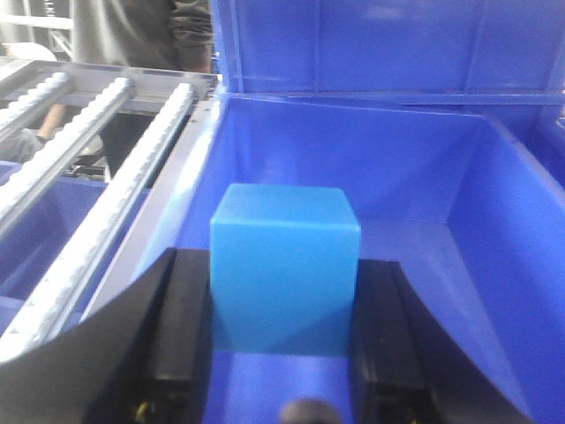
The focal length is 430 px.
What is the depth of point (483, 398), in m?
0.07
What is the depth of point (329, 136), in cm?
57.4
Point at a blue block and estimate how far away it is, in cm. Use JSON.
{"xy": [285, 240], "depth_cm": 9.8}
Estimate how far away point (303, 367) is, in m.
0.42
